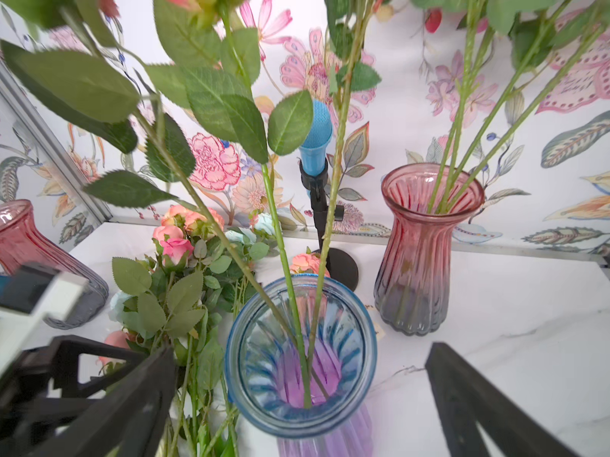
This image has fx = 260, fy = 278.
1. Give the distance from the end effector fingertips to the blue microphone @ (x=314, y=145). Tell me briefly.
It measures 23.3 centimetres.
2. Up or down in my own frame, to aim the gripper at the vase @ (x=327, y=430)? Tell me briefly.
Shift down.
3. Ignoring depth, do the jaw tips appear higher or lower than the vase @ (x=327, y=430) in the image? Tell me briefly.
In the image, the jaw tips appear higher than the vase @ (x=327, y=430).
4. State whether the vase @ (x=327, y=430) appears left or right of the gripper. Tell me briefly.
Right, judging by the image.
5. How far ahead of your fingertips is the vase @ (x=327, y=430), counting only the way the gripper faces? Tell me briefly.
The vase @ (x=327, y=430) is 1.0 centimetres ahead.
